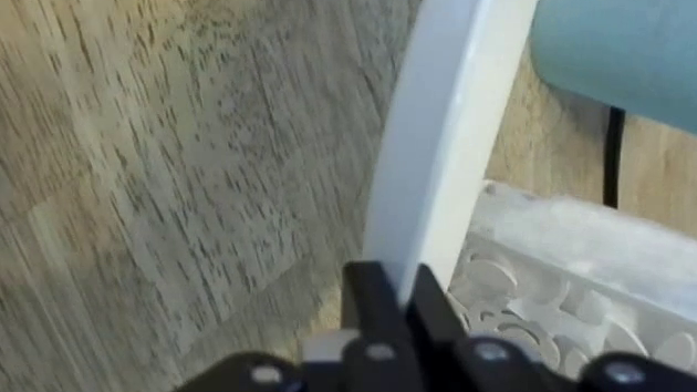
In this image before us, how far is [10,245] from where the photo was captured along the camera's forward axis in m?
0.216

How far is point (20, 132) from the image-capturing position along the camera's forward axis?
0.687ft

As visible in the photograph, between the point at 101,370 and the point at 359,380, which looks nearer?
the point at 359,380

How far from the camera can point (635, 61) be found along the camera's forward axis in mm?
356

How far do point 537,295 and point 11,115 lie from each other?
8.73 inches

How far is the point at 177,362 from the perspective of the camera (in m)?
0.278

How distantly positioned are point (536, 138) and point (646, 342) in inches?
5.72

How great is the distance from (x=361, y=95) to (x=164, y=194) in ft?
0.308

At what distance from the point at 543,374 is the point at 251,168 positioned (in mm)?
167

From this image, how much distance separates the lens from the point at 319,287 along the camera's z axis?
1.065 ft

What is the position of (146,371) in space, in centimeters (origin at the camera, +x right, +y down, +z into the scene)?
(-6.8, 5.9, 26.7)

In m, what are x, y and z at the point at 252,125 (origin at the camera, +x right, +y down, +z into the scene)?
(-0.033, -0.024, 0.273)

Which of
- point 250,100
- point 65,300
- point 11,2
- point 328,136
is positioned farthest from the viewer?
point 328,136

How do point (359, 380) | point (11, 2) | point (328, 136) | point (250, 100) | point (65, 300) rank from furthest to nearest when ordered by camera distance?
point (328, 136) > point (250, 100) > point (65, 300) > point (11, 2) > point (359, 380)

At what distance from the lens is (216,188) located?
26.9 centimetres

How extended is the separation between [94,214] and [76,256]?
0.54 inches

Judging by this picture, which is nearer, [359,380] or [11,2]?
[359,380]

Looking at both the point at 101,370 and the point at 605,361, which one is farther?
the point at 101,370

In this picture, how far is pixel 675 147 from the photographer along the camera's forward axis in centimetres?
57.6

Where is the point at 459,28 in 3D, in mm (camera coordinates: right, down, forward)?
(20, -30, 151)

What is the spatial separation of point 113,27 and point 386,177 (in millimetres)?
103

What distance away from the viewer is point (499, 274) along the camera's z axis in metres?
0.353

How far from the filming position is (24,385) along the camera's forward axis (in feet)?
0.763
